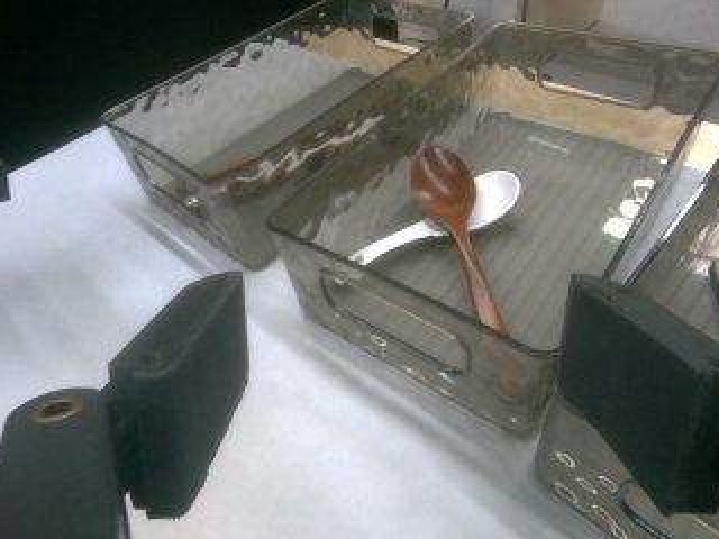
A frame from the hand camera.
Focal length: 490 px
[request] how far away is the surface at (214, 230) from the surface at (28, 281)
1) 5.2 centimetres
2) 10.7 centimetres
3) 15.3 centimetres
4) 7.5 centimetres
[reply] 3
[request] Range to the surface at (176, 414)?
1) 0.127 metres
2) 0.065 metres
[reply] 2
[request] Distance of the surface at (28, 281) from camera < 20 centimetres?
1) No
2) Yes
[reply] 1
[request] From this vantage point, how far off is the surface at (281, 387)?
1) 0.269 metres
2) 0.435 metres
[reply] 1
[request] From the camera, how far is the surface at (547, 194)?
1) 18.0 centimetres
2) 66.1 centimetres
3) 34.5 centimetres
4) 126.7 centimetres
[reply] 3
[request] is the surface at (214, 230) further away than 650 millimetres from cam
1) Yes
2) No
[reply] 2
